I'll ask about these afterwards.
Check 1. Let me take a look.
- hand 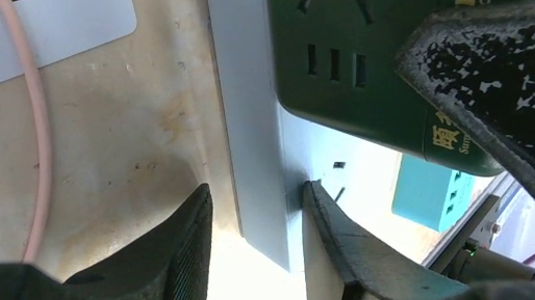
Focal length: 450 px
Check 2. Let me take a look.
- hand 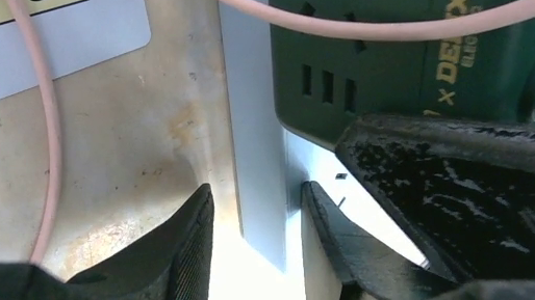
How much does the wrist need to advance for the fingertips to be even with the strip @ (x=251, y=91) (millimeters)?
16 mm
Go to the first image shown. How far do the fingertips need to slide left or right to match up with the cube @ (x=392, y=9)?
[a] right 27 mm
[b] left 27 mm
[a] right 27 mm
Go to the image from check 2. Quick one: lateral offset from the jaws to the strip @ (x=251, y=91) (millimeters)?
Left 2 mm
